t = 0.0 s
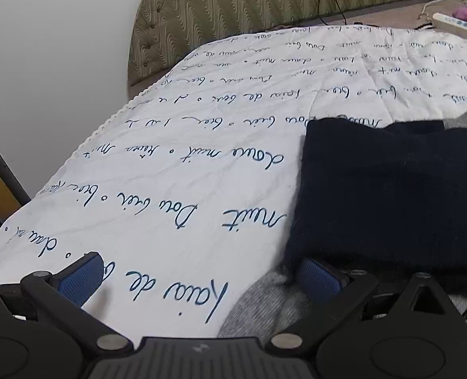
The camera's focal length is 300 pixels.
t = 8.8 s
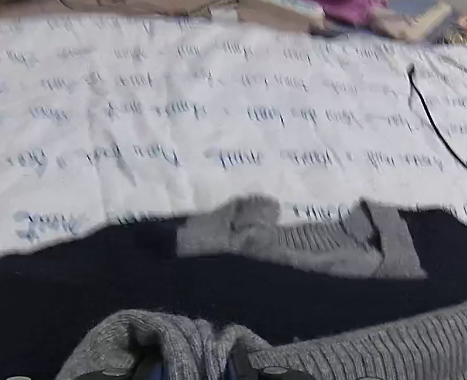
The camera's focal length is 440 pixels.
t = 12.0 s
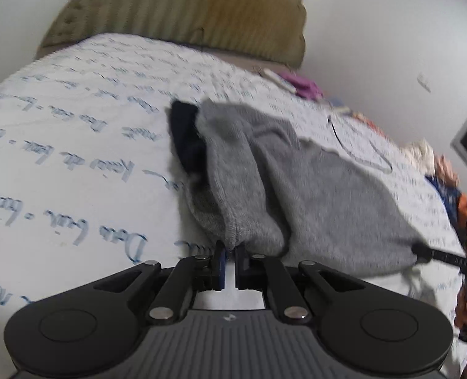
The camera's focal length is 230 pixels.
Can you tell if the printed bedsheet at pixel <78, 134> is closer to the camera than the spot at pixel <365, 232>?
Yes.
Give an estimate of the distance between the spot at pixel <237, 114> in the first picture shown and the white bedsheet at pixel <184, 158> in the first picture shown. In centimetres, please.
9.4 cm.
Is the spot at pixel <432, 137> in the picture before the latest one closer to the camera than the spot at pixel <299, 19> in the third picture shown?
Yes.
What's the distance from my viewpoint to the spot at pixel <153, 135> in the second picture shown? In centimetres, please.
34.8 cm.
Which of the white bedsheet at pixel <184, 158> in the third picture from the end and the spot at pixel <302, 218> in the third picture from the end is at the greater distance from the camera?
The white bedsheet at pixel <184, 158> in the third picture from the end.
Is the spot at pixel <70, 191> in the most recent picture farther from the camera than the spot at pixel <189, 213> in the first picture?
No.
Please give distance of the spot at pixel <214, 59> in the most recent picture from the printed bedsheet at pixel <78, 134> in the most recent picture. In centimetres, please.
53.3 cm.
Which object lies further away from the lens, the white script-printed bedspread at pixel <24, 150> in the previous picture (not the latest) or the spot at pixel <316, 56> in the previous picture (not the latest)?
The spot at pixel <316, 56> in the previous picture (not the latest).
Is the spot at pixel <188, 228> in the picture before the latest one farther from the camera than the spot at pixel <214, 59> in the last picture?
No.
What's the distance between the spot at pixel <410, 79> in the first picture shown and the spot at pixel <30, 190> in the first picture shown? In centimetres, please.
97.9 cm.
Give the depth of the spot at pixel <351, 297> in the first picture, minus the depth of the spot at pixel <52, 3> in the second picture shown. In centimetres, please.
-68.6 cm.
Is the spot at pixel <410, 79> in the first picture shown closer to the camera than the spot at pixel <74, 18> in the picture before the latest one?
Yes.
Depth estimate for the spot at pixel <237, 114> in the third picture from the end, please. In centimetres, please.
33.3 cm.
